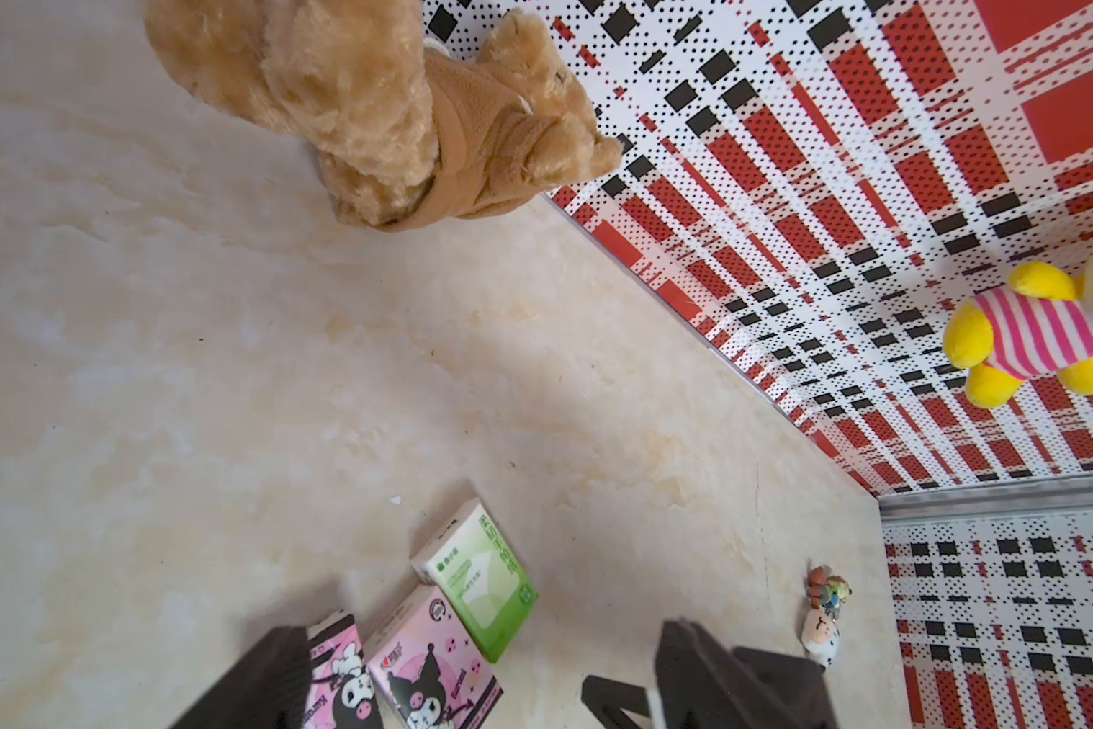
With y measured downward from the top of the image, whose center has the higher y number, the brown plush bear or the green-and-white pack @ (468,561)?
a: the green-and-white pack
b: the brown plush bear
a
In OpenGL-style texture coordinates with v = 0 at the bottom of the image, which has the greater v, the pink pack @ (434,678) or the brown plush bear?
a: the pink pack
b: the brown plush bear
b
